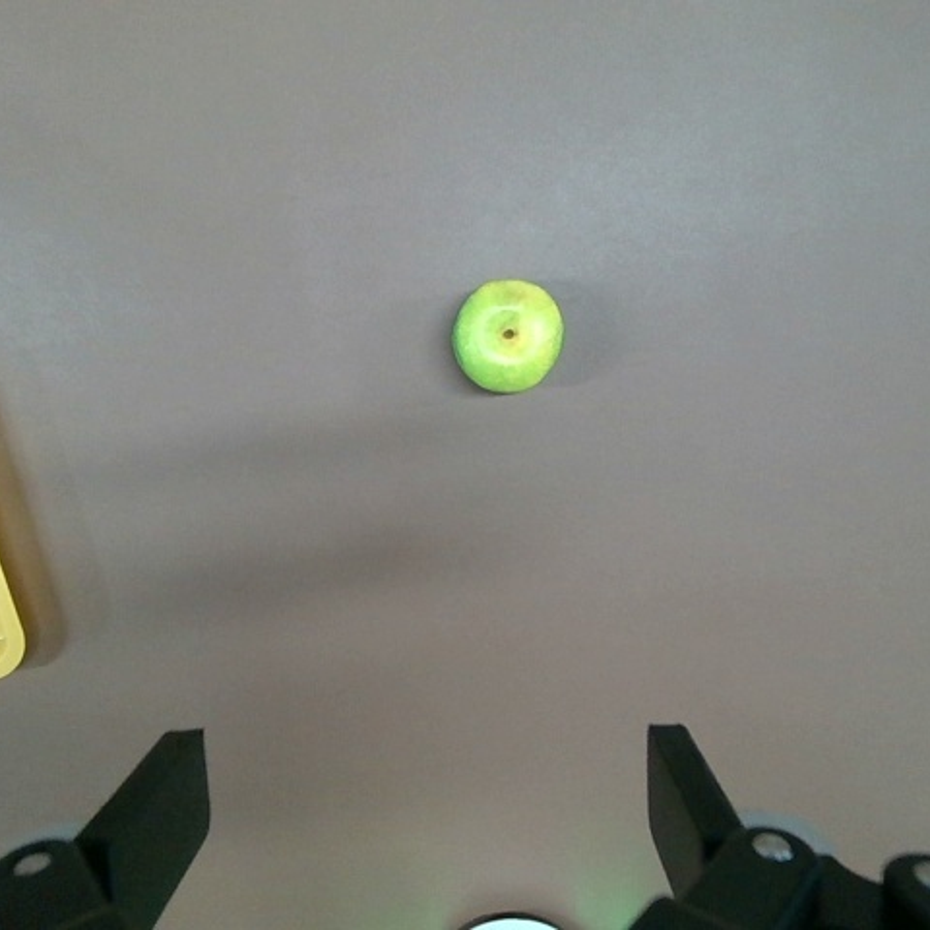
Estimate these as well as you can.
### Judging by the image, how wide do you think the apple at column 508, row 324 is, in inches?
3

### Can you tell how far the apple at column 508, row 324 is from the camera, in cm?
51

